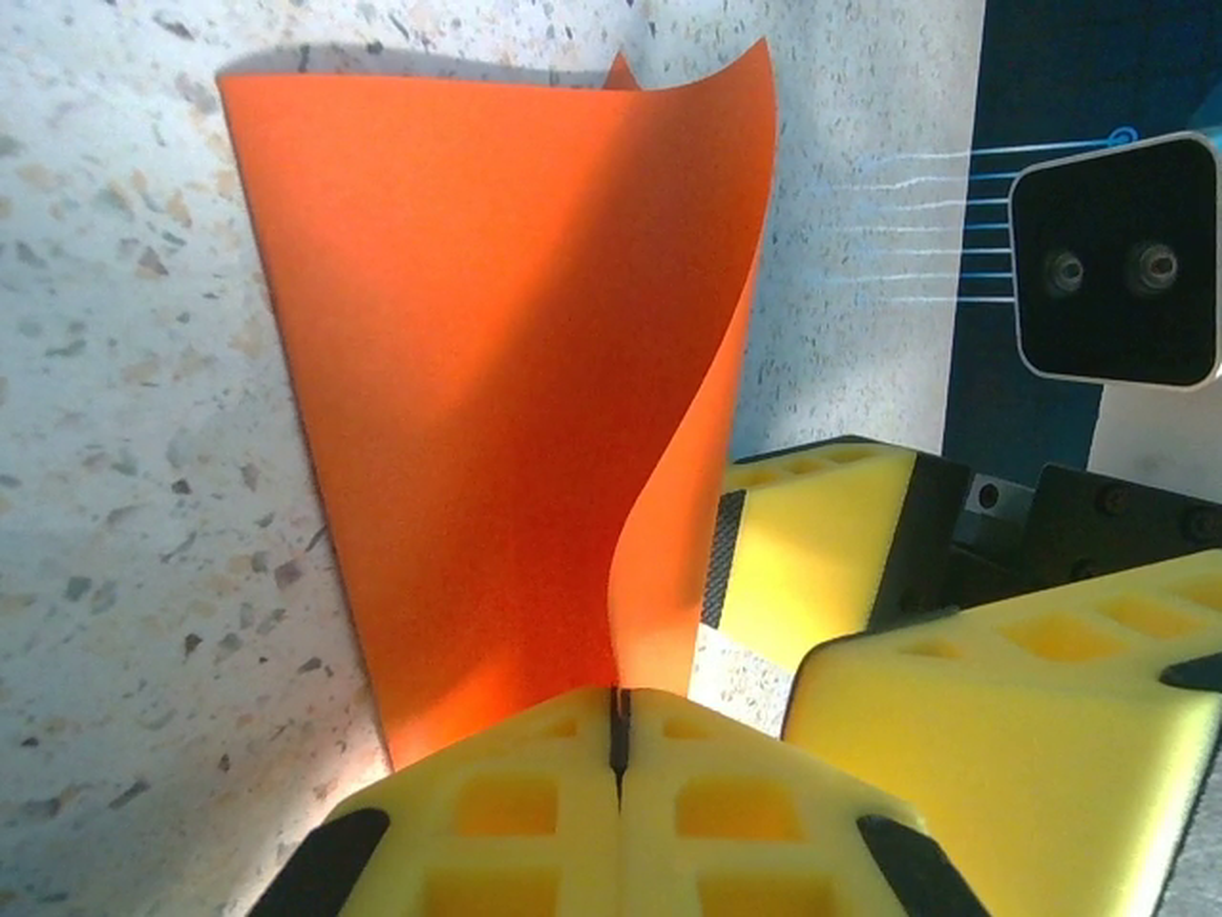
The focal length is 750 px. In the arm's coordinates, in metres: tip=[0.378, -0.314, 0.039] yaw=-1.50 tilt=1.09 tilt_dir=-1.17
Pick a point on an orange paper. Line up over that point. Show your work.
Orange paper: at (478, 381)
Spot straight below the gripper: (482, 688)
Error right in the image ≈ 0.001 m
Error up in the image ≈ 0.043 m
Image right, in the arm's axes = (cos(yaw), sin(yaw)) = (cos(-1.50), sin(-1.50)) = (0.071, -0.997)
Image up, in the arm's axes = (-sin(yaw), cos(yaw)) = (0.997, 0.071)
Move = error right * image right + error up * image up = 0.001 * (0.071, -0.997) + 0.043 * (0.997, 0.071) = (0.043, 0.002) m
New position = tip + move = (0.378, -0.314) + (0.043, 0.002) = (0.421, -0.312) m
Distance to move = sqrt(0.043^2 + 0.002^2) = 0.043 m
Lined up before moving (within 0.02 m)? 0.043 >= 0.02, so no
